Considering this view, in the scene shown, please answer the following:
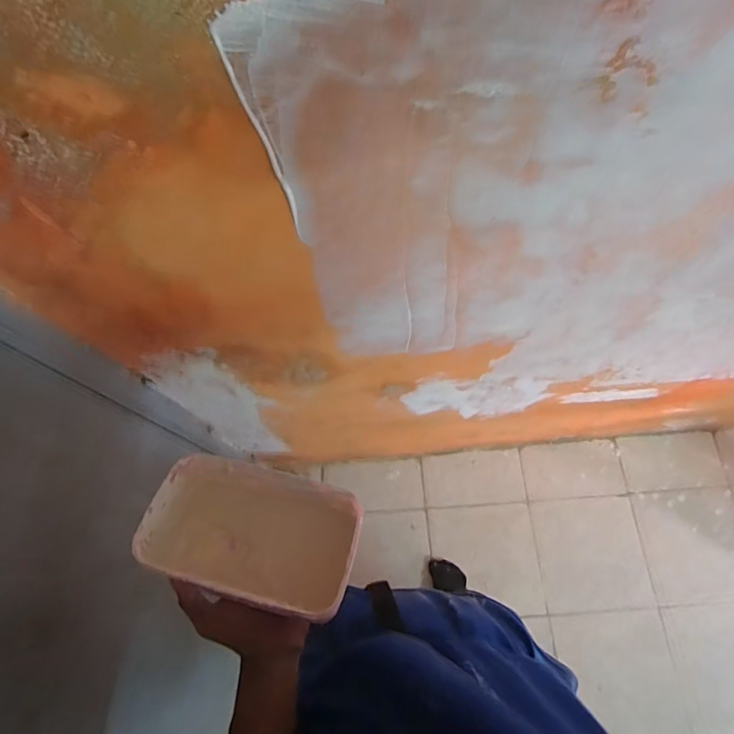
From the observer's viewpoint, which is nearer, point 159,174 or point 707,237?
point 159,174

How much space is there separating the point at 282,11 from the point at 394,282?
0.846 ft

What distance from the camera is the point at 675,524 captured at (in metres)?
1.33

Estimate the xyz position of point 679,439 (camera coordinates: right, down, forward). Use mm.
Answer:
(909, 212, 1361)

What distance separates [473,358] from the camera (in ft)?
2.18

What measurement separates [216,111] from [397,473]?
47.98 inches

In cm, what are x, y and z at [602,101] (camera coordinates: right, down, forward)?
(13.7, -15.4, 27.2)

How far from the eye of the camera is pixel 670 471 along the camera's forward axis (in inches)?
53.71

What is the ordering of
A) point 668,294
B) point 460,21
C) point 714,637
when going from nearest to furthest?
point 460,21, point 668,294, point 714,637

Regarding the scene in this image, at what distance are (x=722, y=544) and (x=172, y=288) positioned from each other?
152.8cm

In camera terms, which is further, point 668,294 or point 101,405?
point 101,405

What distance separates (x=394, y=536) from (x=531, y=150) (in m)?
1.21

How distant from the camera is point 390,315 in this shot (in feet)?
1.68

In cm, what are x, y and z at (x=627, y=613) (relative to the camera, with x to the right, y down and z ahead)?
(72.5, 68.7, 130.5)

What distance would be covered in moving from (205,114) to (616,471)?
1472mm

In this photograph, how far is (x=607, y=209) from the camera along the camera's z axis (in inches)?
14.28

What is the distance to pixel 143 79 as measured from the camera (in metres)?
0.24

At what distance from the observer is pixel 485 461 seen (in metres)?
1.38

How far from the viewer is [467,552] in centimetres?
133.2

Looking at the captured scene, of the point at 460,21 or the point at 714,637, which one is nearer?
the point at 460,21

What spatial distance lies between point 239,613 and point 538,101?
1.496ft

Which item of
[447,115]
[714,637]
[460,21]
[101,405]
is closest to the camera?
[460,21]

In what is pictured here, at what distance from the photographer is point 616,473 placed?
1389mm
